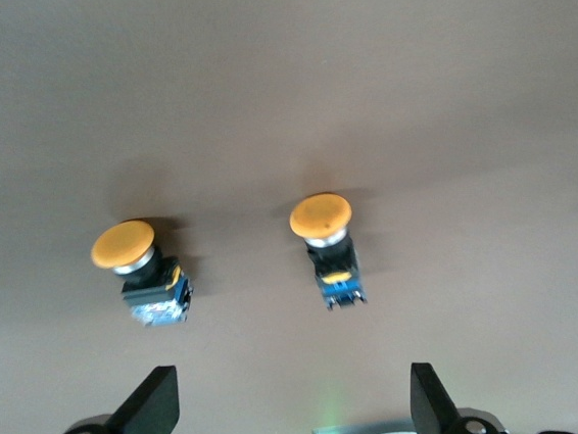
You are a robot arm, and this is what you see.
<question>Measure the sideways offset of the yellow-capped button at 125,244 from the jaws. (Unit: centimeters) Format: JSON Positive means right.</question>
<answer>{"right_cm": -11.5}</answer>
<question>If I'm looking through this camera, how far away is the yellow-capped button at 125,244 (centimeters)? Format: JSON</question>
<answer>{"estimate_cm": 25.2}</answer>
<question>Please report the up or down distance, in the wrist camera image, between the gripper's pointing line and the yellow-capped button at 125,244. (Unit: centimeters) Format: JSON Use signs: + is up.</question>
<answer>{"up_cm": 4.1}</answer>
